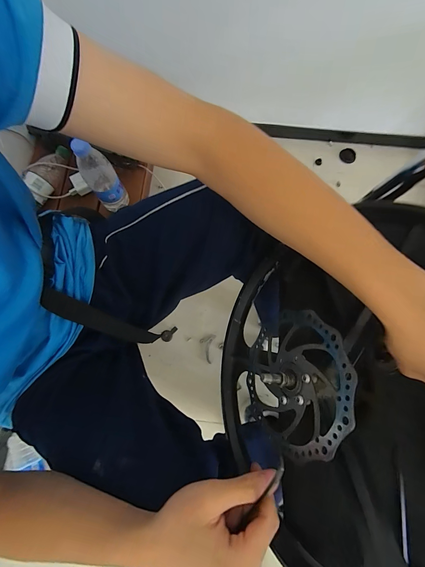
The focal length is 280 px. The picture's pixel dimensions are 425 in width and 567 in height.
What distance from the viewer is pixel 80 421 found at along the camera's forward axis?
1.361ft

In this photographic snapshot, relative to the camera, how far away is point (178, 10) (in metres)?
0.554

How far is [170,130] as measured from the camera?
0.239m

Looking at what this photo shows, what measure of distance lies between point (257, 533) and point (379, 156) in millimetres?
1125

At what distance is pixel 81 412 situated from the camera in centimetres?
42.3

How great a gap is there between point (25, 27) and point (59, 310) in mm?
322

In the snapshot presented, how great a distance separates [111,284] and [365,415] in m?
0.400

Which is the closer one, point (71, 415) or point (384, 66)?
point (71, 415)

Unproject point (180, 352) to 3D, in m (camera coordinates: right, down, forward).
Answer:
(-0.091, 0.195, 0.785)

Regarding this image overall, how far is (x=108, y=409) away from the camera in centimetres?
43.1

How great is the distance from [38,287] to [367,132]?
104.3cm

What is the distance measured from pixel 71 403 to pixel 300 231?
0.415 m

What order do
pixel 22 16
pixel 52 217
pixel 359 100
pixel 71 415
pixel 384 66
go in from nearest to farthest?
1. pixel 22 16
2. pixel 71 415
3. pixel 52 217
4. pixel 384 66
5. pixel 359 100

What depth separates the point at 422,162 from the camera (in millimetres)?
294

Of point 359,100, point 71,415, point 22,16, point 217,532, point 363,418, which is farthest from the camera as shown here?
point 359,100

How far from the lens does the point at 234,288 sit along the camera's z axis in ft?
2.685

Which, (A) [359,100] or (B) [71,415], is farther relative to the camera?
(A) [359,100]

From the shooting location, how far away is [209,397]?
72.8 centimetres

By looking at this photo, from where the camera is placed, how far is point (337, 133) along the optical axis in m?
0.916

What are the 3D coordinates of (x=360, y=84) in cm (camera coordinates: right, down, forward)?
(40.8, -54.9, 76.8)

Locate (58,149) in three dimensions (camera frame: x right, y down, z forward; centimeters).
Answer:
(-38.1, -33.1, 68.7)

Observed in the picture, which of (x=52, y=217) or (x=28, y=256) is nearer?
(x=28, y=256)
